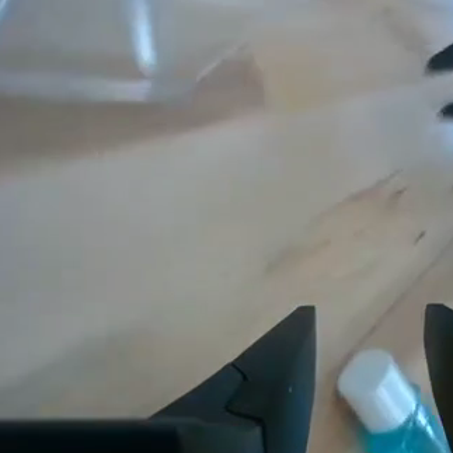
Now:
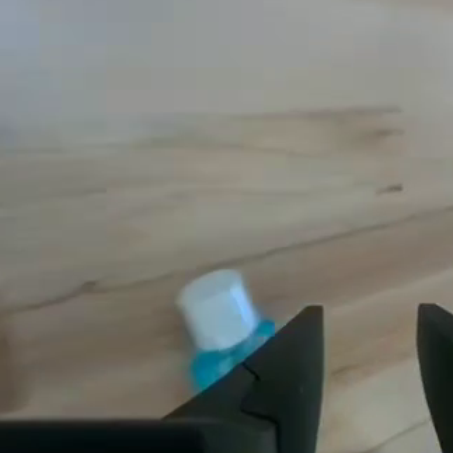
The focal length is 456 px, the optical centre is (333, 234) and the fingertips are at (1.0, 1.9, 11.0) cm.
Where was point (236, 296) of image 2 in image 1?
[393, 374]
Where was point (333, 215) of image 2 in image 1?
[398, 273]
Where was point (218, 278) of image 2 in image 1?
[370, 360]
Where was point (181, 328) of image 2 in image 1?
[352, 415]
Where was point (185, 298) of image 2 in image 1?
[344, 385]
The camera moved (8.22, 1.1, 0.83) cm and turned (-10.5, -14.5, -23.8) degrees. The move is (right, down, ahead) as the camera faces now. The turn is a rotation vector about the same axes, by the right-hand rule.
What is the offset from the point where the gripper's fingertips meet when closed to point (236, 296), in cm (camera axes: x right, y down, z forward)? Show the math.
In image 1: (393, 374)
Lens distortion: small
With the camera's turn undone = (393, 374) rotated by (10.5, 14.5, 23.8) degrees = (462, 329)
Shift in x = 462 - 236 = 226 px
Pixels from centre = 462 - 333 = 129 px
Depth = (focal length * move right - pixels from centre * move ahead) / shift = (456 * 8.22 - 129 * 0.83) / 226 = (3748.32 - 107.07) / 226 = 3641.25 / 226 = 16.1 cm
Right of the camera = (x - centre x) * depth / focal length = (236 - 333) * 16.1 / 456 = -3.4 cm
Down from the camera = (y - centre y) * depth / focal length = (296 - 234) * 16.1 / 456 = 2.2 cm
Offset = (right, down, depth) - fingertips = (-3.4, 2.2, 16.1) - (1.0, 1.9, 11.0) = (-4.4, 0.3, 5.1) cm
Would closing now pinch that exact spot? no
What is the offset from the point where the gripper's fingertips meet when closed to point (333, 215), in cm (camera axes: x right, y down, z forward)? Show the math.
In image 1: (398, 273)
Lens distortion: small
With the camera's turn undone = (398, 273) rotated by (10.5, 14.5, 23.8) degrees = (514, 240)
Shift in x = 514 - 333 = 181 px
Pixels from centre = 514 - 333 = 181 px
Depth = (focal length * move right - pixels from centre * move ahead) / shift = (456 * 8.22 - 181 * 0.83) / 181 = (3748.32 - 150.23) / 181 = 3598.09 / 181 = 19.9 cm
Right of the camera = (x - centre x) * depth / focal length = (333 - 333) * 19.9 / 456 = 0.0 cm
Down from the camera = (y - centre y) * depth / focal length = (215 - 234) * 19.9 / 456 = -0.8 cm
Offset = (right, down, depth) - fingertips = (0.0, -0.8, 19.9) - (1.0, 1.9, 11.0) = (-1.0, -2.7, 8.9) cm
Would closing now pinch that exact spot? no
